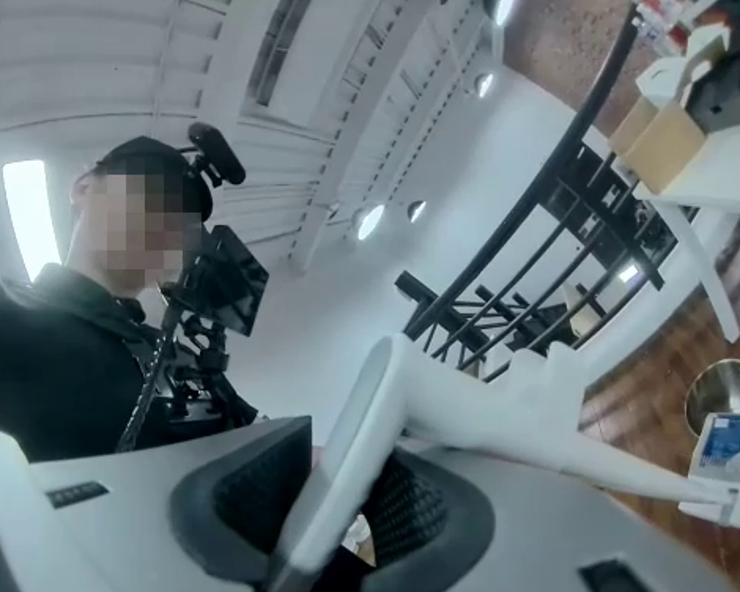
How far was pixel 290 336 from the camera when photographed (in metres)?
2.866

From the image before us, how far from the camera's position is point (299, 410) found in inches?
89.56

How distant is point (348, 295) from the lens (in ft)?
13.342

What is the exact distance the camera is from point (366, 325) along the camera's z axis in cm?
377.1

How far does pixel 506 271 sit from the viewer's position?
5.175 m

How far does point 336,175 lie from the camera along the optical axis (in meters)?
2.956

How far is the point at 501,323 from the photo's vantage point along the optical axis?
3254mm

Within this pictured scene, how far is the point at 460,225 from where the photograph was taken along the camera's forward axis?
5742mm

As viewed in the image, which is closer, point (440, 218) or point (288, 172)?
point (288, 172)

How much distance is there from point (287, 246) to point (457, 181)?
14.413 ft

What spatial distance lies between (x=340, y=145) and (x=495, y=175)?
4102mm

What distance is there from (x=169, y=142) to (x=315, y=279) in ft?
9.509

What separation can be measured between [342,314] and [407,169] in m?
4.364

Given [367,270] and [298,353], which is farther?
[367,270]

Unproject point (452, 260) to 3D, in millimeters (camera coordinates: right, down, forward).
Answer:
(2140, -911, 6077)

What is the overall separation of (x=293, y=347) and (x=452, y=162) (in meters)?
5.491

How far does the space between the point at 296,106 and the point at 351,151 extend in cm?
130.4

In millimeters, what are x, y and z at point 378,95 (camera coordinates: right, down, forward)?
(177, -2363, 2357)

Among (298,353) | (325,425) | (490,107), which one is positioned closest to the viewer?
(325,425)

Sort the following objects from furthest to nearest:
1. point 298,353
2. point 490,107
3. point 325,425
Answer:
point 490,107, point 298,353, point 325,425

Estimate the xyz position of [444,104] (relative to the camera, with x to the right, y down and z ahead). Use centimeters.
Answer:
(192.9, -456.0, 483.6)

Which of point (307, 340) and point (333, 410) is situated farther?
point (307, 340)

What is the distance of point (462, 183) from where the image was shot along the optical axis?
5411mm
